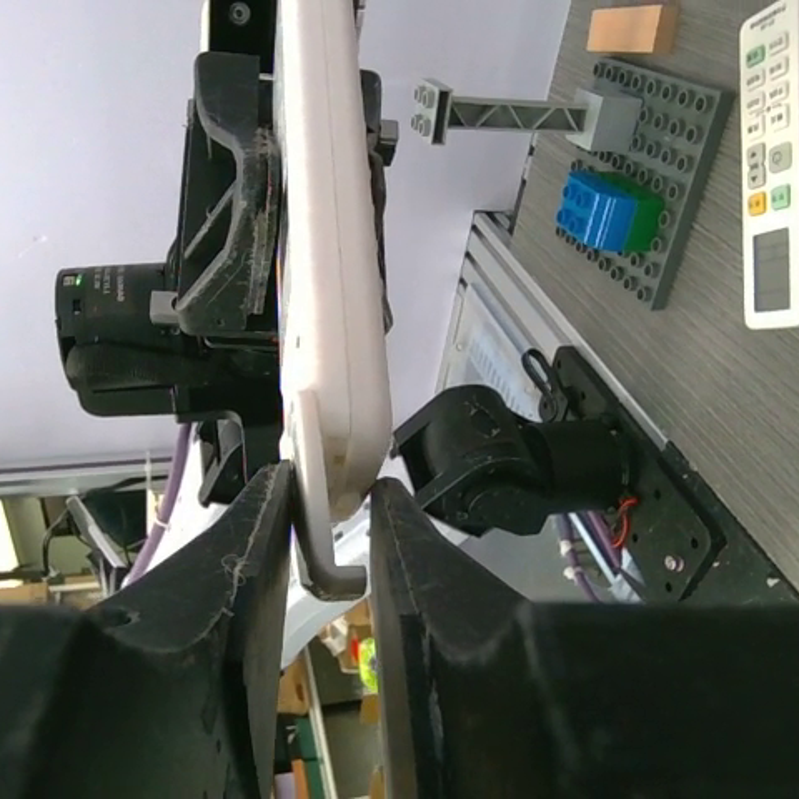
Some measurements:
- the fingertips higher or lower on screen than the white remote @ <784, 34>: lower
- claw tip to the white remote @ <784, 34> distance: 32.3 centimeters
